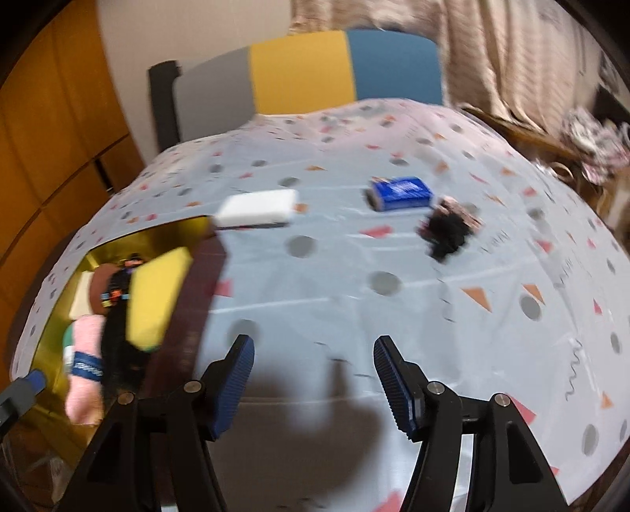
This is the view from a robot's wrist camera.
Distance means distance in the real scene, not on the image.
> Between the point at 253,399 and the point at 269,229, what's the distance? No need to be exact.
Straight-line distance, the point at 253,399 to the point at 269,229: 0.20m.
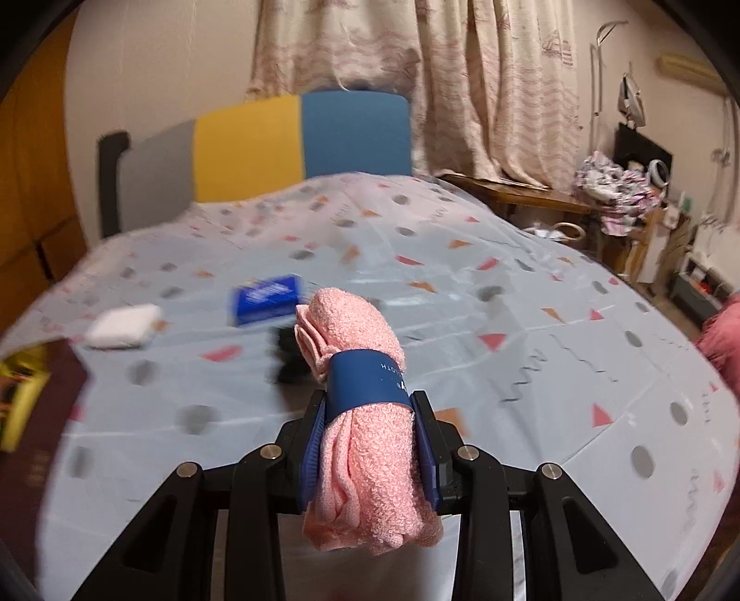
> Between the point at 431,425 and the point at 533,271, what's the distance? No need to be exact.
Straight-line distance, the point at 431,425 to the point at 533,271: 0.36m.
